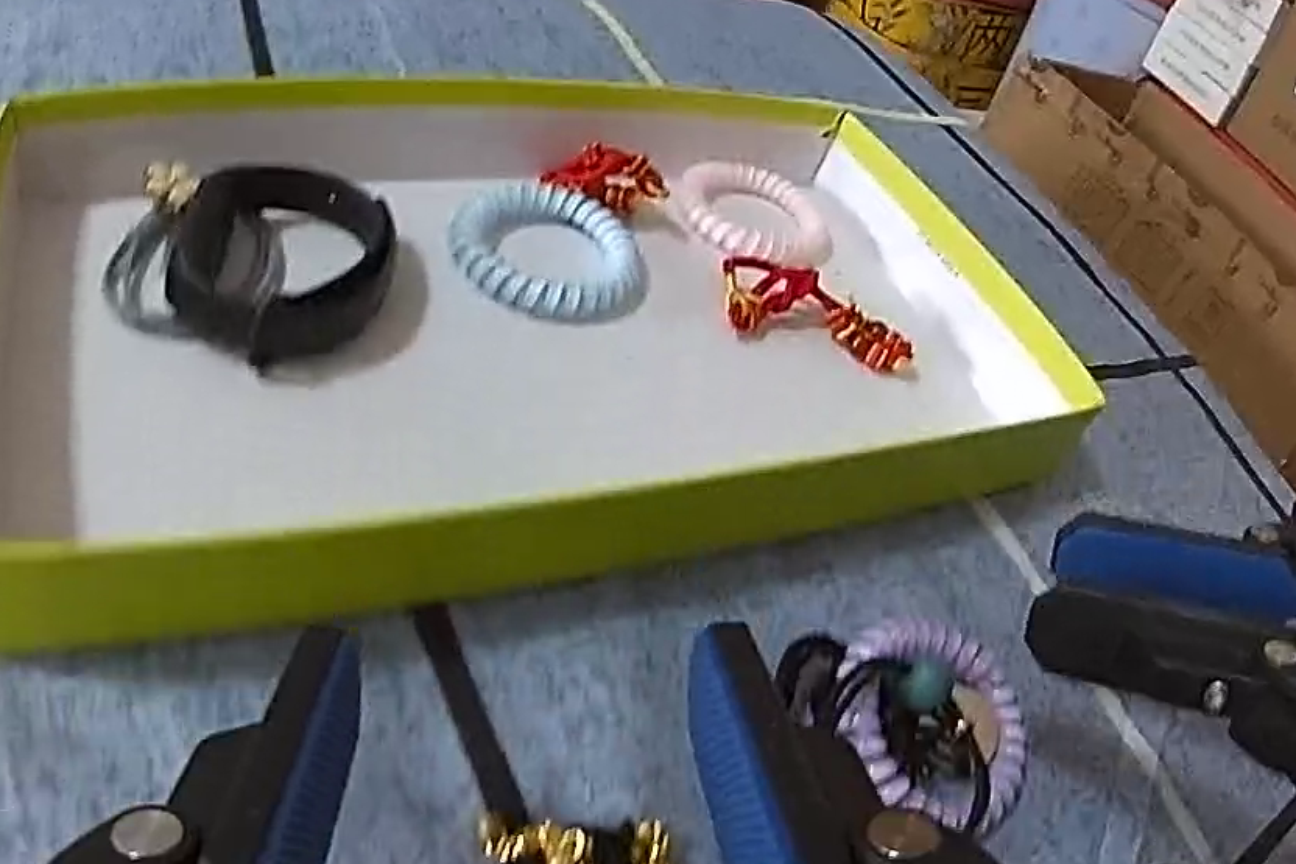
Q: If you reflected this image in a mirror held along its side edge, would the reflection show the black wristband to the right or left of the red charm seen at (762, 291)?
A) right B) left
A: A
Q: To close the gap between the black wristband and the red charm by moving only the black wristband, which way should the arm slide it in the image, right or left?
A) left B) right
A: B
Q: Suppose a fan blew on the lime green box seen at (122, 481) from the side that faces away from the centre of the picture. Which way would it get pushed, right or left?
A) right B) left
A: A
